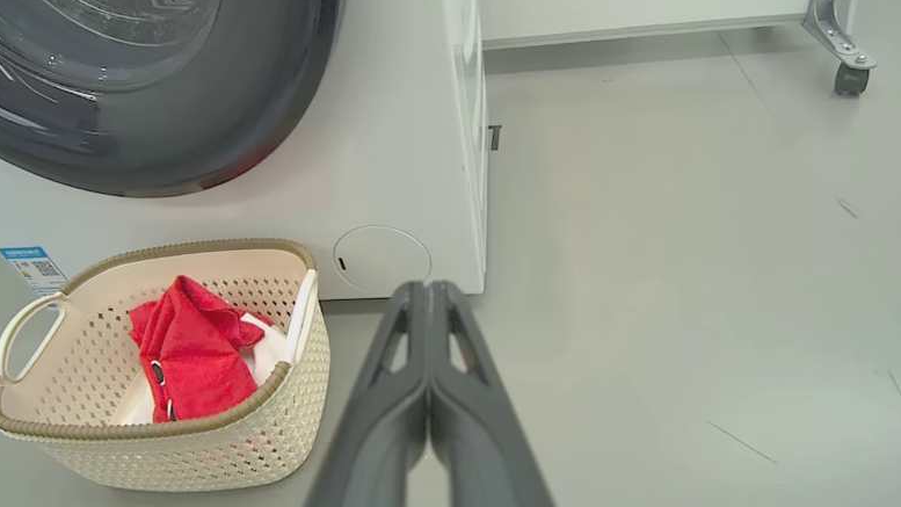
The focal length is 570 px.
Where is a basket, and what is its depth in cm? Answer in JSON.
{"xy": [237, 448], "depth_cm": 48.3}
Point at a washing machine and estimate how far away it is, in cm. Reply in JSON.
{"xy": [159, 7], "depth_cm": 49.3}
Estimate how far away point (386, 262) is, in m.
0.627
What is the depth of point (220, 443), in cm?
47.3
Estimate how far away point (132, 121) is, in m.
0.498
